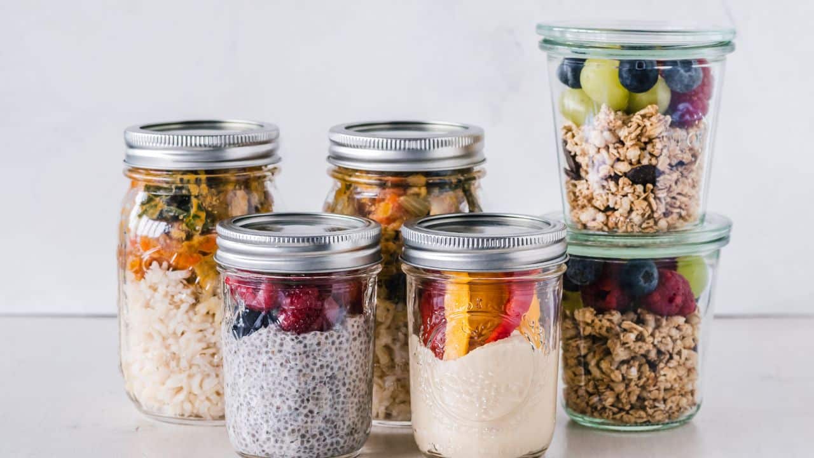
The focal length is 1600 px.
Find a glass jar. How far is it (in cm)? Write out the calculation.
Position in the image: (391, 200)
Edges: (383, 422), (407, 121)
Size in the image = √((407 - 383)² + (422 - 121)²) = 302 px
Actual size ≈ 17.5 cm
Distance = focal length · actual size / size in the image = 1600 · 17.5 / 302 = 92.7 cm
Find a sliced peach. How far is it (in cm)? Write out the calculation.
Position in the image: (456, 316)
Edges: (455, 359), (458, 272)
Size in the image = √((458 - 455)² + (359 - 272)²) = 87 px
Actual size ≈ 4.6 cm
Distance = focal length · actual size / size in the image = 1600 · 4.6 / 87 = 84.6 cm
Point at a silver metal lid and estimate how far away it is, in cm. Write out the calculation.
Position in the image: (482, 242)
Edges: (404, 242), (564, 242)
Size in the image = 564 - 404 = 160 px
Actual size ≈ 8.6 cm
Distance = focal length · actual size / size in the image = 1600 · 8.6 / 160 = 86.0 cm
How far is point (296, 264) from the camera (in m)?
0.855
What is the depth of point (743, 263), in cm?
123.5
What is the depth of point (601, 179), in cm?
91.9
